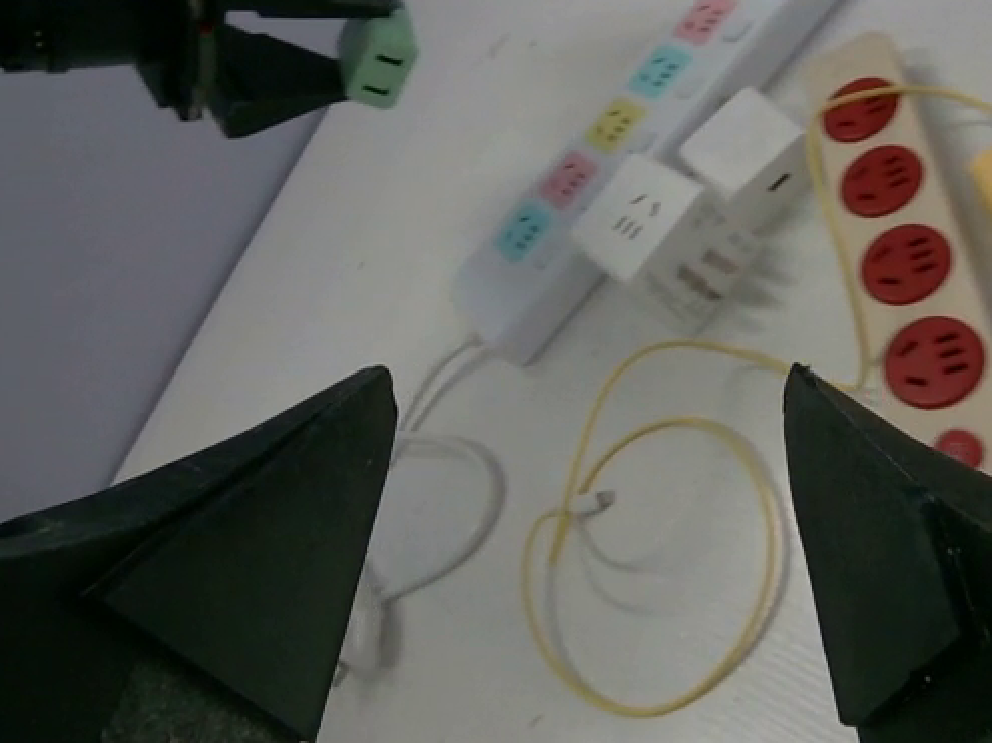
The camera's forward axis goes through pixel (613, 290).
Q: what's the x/y/z offset of the white adapter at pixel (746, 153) from the fingertips in centimeters? camera axes: x right, y down, z forward
A: (7.1, -8.7, 24.4)
Q: how far away is the green plug from the gripper's fingertips in x, y and z? use centimeters and camera axes x right, y down, z forward, measuring from the fingertips.
A: (-10.7, -13.4, 22.6)
Q: In centimeters, how far is the white power strip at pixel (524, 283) from the fingertips along x, y and z, given camera axes x right, y down, z forward? Positive values mean it lies in that axis's positive direction from the fingertips.
A: (-4.6, -2.3, 29.9)
